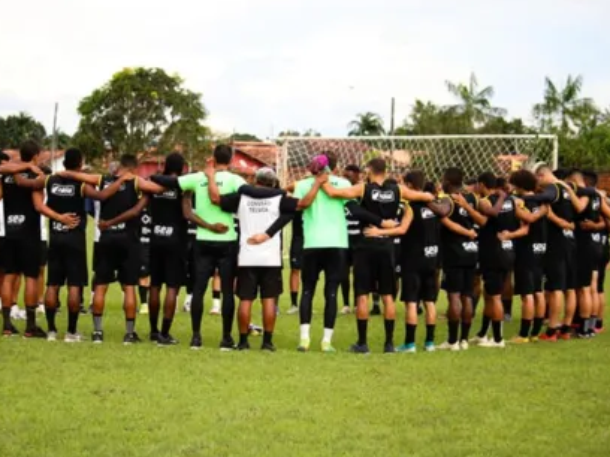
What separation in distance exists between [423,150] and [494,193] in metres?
21.5

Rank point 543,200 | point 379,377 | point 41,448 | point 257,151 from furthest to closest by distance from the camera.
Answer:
point 257,151, point 543,200, point 379,377, point 41,448

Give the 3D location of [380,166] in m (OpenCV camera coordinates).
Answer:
(0.93, -0.76, 11.81)

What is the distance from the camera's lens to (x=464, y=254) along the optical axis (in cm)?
1255

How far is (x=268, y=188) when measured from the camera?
1180cm

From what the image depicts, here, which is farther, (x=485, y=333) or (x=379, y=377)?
(x=485, y=333)

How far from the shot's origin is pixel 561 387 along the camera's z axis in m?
10.0

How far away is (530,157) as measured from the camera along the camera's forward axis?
103 ft

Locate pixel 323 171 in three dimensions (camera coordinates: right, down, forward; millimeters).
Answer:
(227, -704, 11718)

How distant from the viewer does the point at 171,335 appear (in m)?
13.1

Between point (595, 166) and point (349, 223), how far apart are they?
45629 mm

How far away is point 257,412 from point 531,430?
2323mm

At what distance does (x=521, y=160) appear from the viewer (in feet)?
101

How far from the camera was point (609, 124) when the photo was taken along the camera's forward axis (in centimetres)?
5738

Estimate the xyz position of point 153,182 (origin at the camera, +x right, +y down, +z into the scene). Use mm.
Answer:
(-1906, -573, 11929)

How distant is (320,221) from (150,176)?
2322 mm

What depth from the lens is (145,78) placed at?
73128mm

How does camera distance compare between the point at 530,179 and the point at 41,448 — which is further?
the point at 530,179

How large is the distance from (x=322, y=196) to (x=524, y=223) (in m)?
3.08

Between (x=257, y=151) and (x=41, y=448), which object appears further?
(x=257, y=151)

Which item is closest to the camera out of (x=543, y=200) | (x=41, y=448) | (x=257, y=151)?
(x=41, y=448)

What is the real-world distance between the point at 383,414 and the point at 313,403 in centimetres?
72

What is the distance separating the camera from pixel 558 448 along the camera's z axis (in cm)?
748
